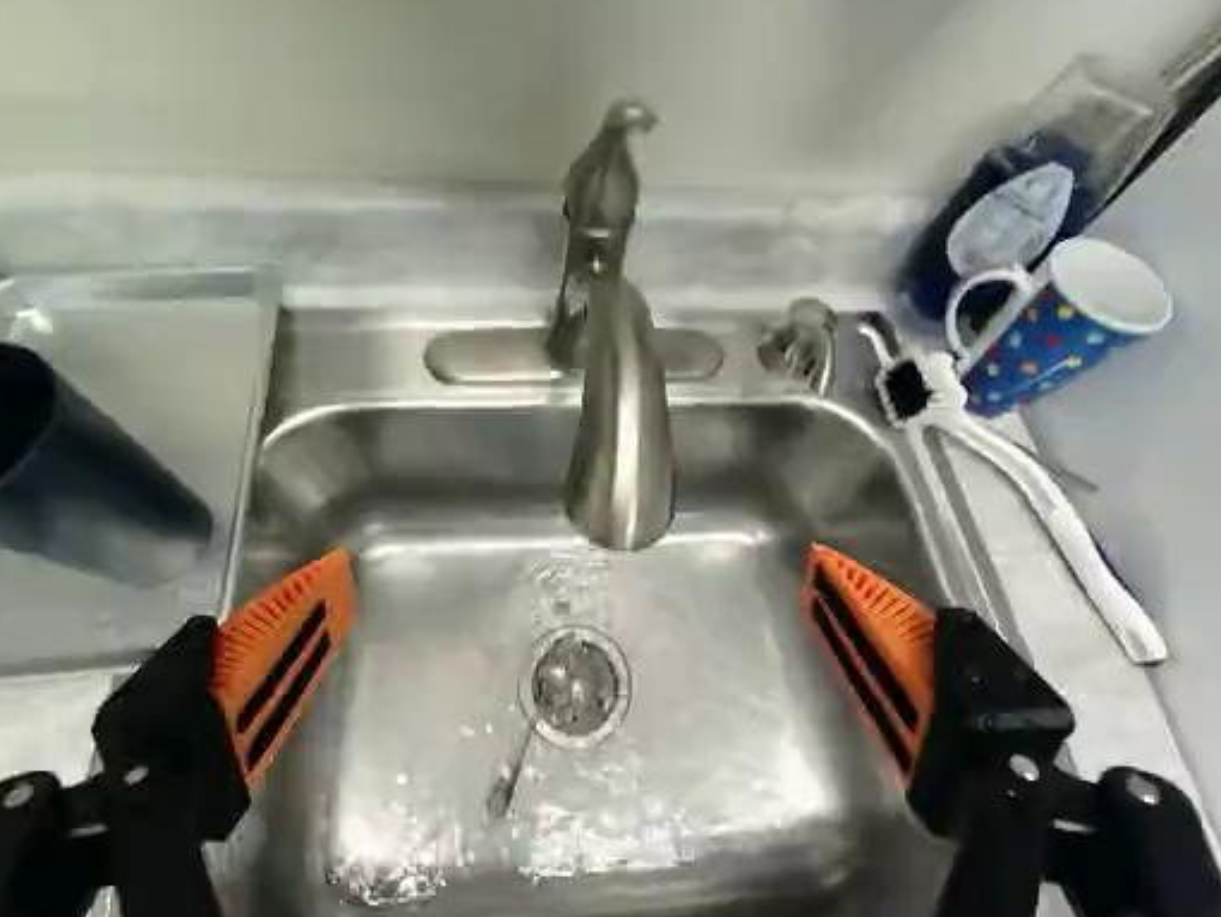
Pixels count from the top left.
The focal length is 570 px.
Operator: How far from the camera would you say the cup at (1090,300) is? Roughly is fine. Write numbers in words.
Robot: sixteen inches
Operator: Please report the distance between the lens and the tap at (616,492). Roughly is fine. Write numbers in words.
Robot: ten inches
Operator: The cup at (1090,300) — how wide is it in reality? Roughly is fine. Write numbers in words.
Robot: three inches
